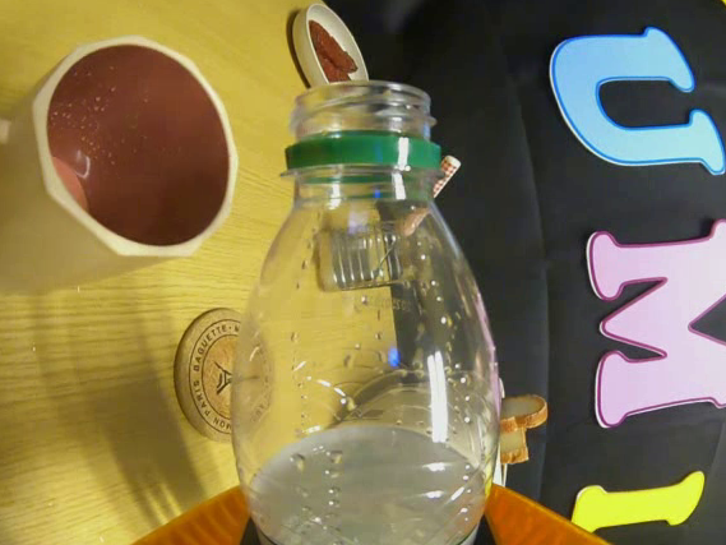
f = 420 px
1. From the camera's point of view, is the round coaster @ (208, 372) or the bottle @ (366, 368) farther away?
The round coaster.
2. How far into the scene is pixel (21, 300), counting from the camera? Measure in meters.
0.146 meters.
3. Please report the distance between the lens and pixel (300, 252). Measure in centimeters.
8.2 centimeters.
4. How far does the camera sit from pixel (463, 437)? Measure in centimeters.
8.0 centimeters.
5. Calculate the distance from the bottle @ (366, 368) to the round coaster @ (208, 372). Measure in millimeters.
193 millimeters.
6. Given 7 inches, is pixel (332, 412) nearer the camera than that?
Yep.
